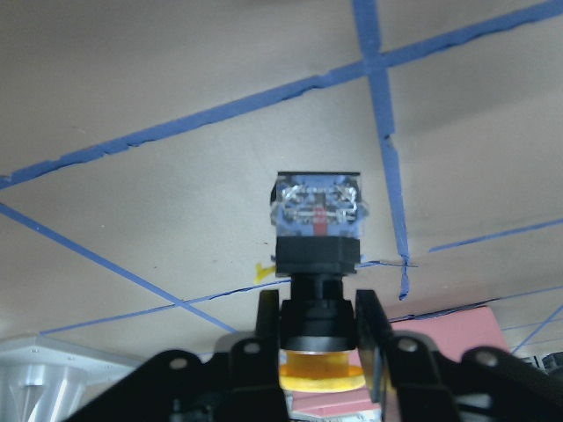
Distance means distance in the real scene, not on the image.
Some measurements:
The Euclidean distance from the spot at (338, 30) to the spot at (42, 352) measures 53cm.
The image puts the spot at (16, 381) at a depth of 53cm.
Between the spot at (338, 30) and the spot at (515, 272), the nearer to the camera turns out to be the spot at (338, 30).
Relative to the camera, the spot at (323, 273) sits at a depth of 15cm.
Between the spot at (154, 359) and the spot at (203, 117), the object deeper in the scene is the spot at (203, 117).
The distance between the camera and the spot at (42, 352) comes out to 50cm.
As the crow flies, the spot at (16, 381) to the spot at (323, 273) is 57cm.
